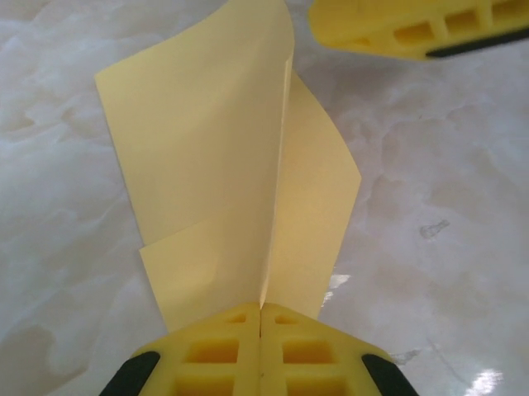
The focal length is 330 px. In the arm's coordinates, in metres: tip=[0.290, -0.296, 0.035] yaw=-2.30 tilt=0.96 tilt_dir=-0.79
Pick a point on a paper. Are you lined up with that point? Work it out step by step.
Paper: pixel (243, 219)
Spot straight below the gripper: (256, 329)
Error right in the picture ≈ -0.006 m
Error up in the picture ≈ 0.041 m
Picture right, in the arm's axes = (cos(yaw), sin(yaw)) = (cos(-2.30), sin(-2.30)) = (-0.666, -0.746)
Picture up, in the arm's axes = (-sin(yaw), cos(yaw)) = (0.746, -0.666)
Move = error right × picture right + error up × picture up = -0.006 × (-0.666, -0.746) + 0.041 × (0.746, -0.666) = (0.035, -0.023) m
New position = tip + move = (0.290, -0.296) + (0.035, -0.023) = (0.325, -0.319) m
Distance to move = √(0.035² + (-0.023)²) = 0.042 m
Lined up (within 0.02 m)? 0.042 ≥ 0.02, so no
